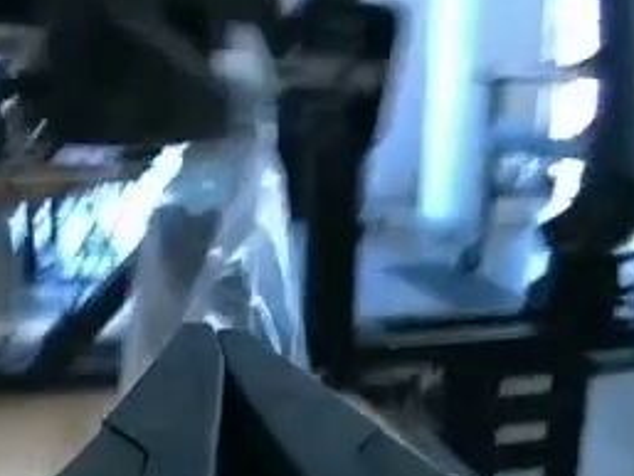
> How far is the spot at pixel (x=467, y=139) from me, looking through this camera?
166.9 inches
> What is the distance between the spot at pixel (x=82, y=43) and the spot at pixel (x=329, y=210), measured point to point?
15.5 inches
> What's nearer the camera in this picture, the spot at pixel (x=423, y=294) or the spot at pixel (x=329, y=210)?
the spot at pixel (x=329, y=210)
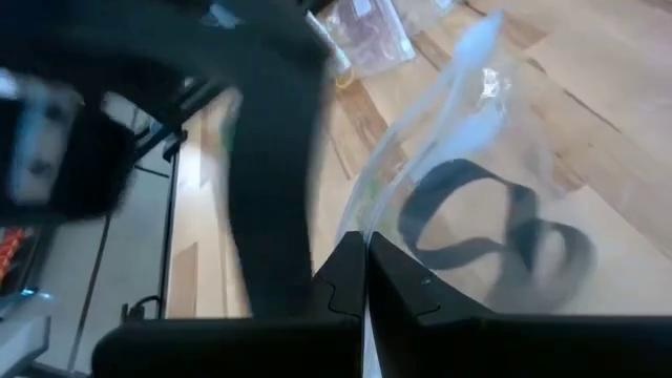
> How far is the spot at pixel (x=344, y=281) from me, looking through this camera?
2.8 inches
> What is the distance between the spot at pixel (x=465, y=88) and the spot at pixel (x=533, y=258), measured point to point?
6.5 inches
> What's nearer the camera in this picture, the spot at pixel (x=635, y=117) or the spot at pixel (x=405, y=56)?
the spot at pixel (x=635, y=117)
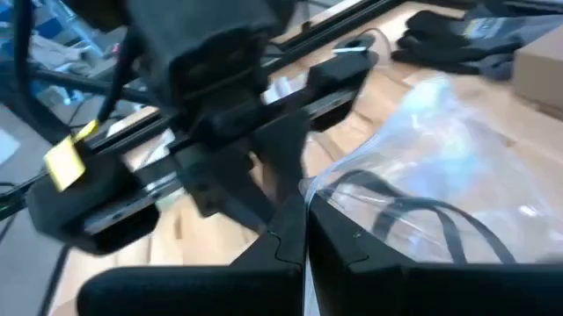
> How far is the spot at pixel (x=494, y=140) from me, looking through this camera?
10.8 inches
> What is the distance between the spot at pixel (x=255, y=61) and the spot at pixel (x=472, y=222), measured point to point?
8.6 inches
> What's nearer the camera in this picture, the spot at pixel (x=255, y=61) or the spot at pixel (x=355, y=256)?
the spot at pixel (x=355, y=256)
